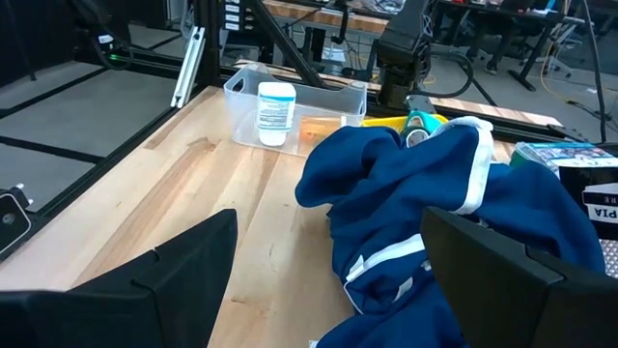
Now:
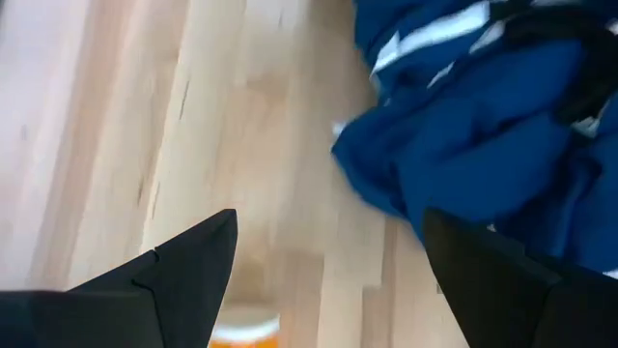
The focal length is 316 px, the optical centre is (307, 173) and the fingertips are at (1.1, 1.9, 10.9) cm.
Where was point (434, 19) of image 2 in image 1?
[388, 245]
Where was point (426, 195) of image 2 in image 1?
out of view
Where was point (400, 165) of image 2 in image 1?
out of view
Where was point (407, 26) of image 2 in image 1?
[369, 248]
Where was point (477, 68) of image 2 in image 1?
[430, 282]
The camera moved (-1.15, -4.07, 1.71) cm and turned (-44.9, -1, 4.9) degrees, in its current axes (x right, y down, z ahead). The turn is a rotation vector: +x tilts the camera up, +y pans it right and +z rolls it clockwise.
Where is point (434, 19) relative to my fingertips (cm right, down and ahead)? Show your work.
In image 1: (388, 245)
Lens distortion: small
With the camera's turn undone = (388, 245) rotated by (44.9, 1, -4.9) degrees = (402, -35)
Parallax in y = -35 - 19 = -54 px
Pixels from centre = -35 - 173 = -208 px
Depth = (focal length × move down - pixels from centre × move ahead) / parallax = (316 × (-4.07) - (-208) × 1.71) / (-54) = (-1286.12 - (-355.68)) / (-54) = -930.44 / (-54) = 17.2 cm
Right of the camera = (x - centre x) × depth / focal length = (434 - 307) × 17.2 / 316 = 6.9 cm
Down from the camera = (y - centre y) × depth / focal length = (19 - 173) × 17.2 / 316 = -8.4 cm
From the fingertips = (right, down, depth) - fingertips = (6.9, -8.4, 17.2) - (1.1, 1.9, 10.9) = (5.8, -10.3, 6.3) cm
Between the fingers? no
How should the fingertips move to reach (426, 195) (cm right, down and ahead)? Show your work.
In image 1: out of view, so can't triangulate
Estimated depth ≈ 18.4 cm
Right of the camera = (x - centre x) × depth / focal length = (426 - 307) × 18.4 / 316 = 6.9 cm
Down from the camera = (y - centre y) × depth / focal length = (195 - 173) × 18.4 / 316 = 1.3 cm
From the fingertips = (right, down, depth) - fingertips = (6.9, 1.3, 18.4) - (1.1, 1.9, 10.9) = (5.8, -0.6, 7.5) cm
Between the fingers? no
